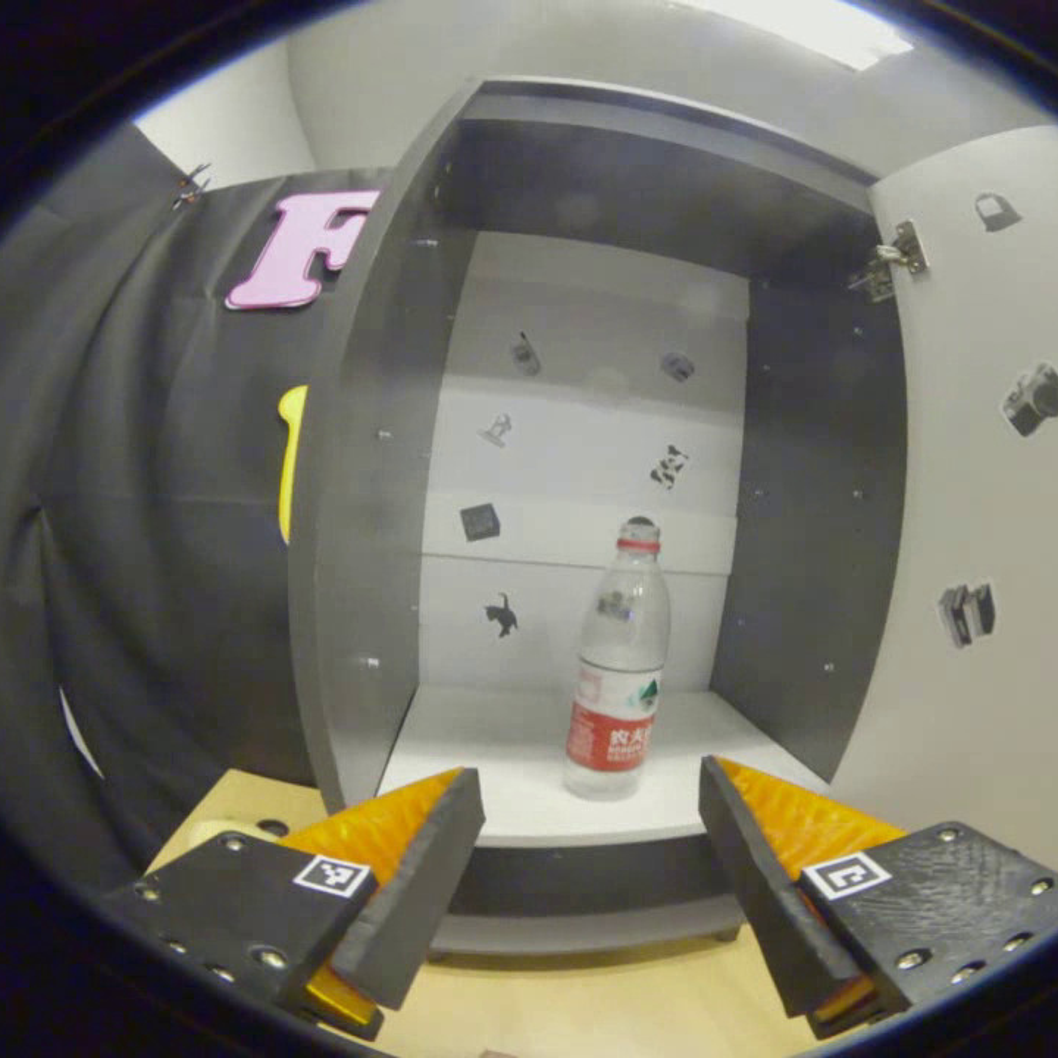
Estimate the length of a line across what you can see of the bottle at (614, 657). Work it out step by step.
True span: about 5.9 cm
Edges: (577, 652), (663, 664)
Span in the image = sqrt((663 - 577)^2 + (664 - 652)^2) = 87 px
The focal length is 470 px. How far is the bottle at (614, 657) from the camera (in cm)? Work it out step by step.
Depth = focal length * true span / span in the image = 470 * 5.9 / 87 = 31.9 cm
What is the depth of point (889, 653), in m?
0.278
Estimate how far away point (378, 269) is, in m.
0.189
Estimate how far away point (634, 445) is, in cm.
51.9
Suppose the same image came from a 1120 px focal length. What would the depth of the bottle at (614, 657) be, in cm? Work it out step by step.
Depth = focal length * true span / span in the image = 1120 * 5.9 / 87 = 76.0 cm
